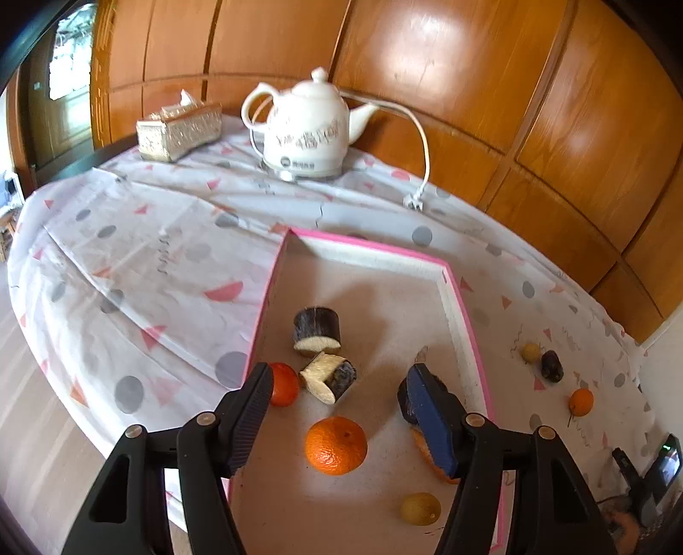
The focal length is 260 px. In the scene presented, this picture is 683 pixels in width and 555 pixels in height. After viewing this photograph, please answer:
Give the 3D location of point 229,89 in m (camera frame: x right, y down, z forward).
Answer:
(-0.278, -0.522, 0.461)

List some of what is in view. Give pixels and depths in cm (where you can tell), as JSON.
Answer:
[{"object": "pink-rimmed tray", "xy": [465, 316], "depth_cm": 23.5}, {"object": "yellow fruit", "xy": [420, 508], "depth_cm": 12.3}, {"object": "small orange", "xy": [580, 401]}, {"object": "tissue box", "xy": [179, 126], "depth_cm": 34.7}, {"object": "white kettle", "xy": [311, 127], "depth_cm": 33.3}, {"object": "smaller orange", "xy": [283, 383], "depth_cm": 16.1}]

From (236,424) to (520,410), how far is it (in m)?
0.281

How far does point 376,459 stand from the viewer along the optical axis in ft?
0.524

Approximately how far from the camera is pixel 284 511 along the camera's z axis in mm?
123

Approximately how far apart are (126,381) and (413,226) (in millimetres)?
371

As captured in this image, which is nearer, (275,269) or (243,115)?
(275,269)

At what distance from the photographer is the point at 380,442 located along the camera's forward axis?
16.8 cm

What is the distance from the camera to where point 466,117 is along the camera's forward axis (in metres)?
0.353

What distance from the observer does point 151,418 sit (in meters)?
0.138

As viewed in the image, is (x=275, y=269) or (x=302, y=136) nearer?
(x=275, y=269)

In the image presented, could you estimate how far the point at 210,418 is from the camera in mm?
71

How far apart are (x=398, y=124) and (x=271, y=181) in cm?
27.0

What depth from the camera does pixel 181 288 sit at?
0.216m

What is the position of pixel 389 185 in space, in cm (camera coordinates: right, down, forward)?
(9.5, -21.2, 45.9)

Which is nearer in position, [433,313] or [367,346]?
[367,346]

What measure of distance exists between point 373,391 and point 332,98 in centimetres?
40.9

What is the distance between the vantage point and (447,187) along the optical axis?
1.509 feet
